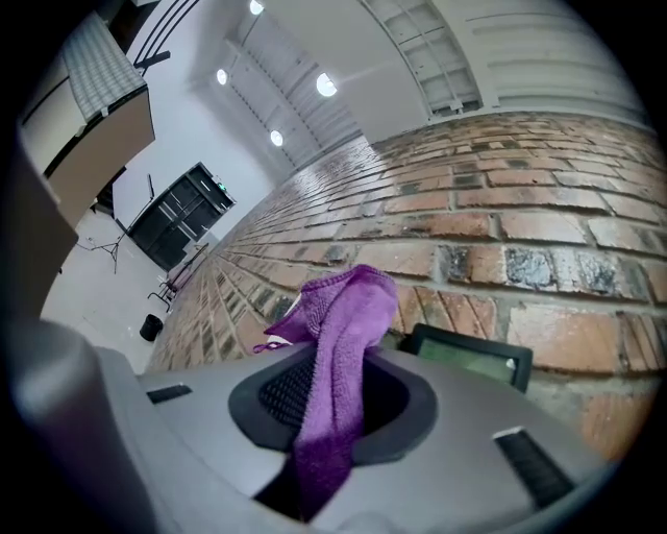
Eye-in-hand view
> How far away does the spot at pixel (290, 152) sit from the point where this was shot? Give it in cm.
Looks like 458.4 cm.
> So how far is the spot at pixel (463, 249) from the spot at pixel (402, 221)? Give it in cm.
Around 10.3 cm.
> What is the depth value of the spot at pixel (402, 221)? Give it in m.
The camera is 0.223 m from the spot at pixel (402, 221).
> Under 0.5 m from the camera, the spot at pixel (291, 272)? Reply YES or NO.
YES
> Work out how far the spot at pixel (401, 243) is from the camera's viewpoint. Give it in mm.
196 mm.
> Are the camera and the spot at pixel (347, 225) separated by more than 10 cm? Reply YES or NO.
YES
